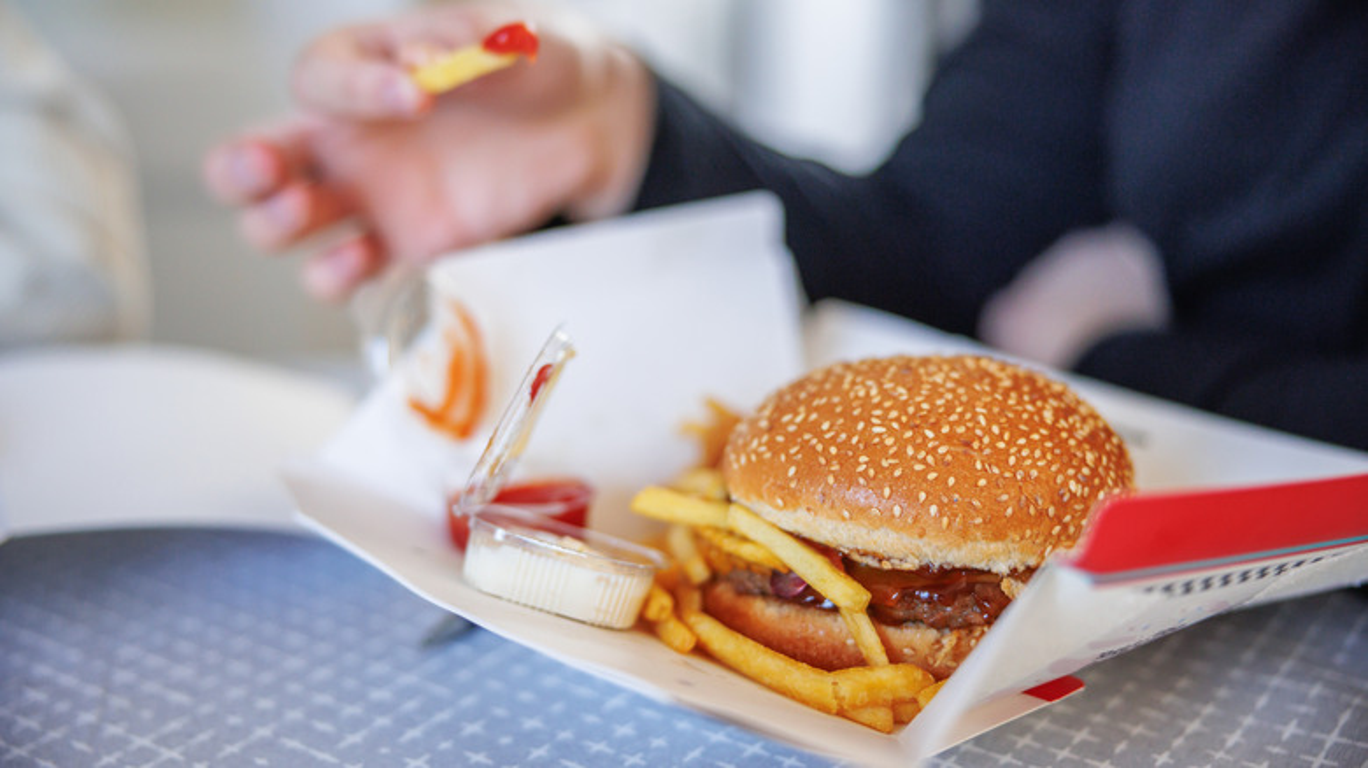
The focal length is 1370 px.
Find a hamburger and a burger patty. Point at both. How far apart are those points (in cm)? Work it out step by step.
Hamburger: pixel (911, 500), depth ≈ 34.1 cm
Burger patty: pixel (898, 593), depth ≈ 35.0 cm
Gap across the image ≈ 2.5 cm
Depth gap = 35.0 - 34.1 = 0.9 cm
Distance = √(gap across the image² + depth gap²) = √(2.5² + 0.9²) = 2.7 cm
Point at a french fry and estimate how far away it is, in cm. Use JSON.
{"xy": [763, 663], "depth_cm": 35.0}
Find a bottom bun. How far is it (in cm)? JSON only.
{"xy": [833, 633], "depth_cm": 35.7}
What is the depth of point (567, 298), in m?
0.475
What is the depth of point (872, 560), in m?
0.353
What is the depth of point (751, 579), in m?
0.374
